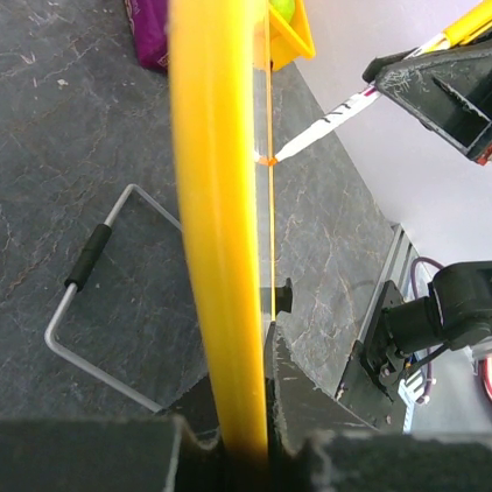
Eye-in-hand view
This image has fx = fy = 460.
Measured at the fingertips, my distance to the purple snack bag at pixel (149, 32) is thirty-five centimetres.
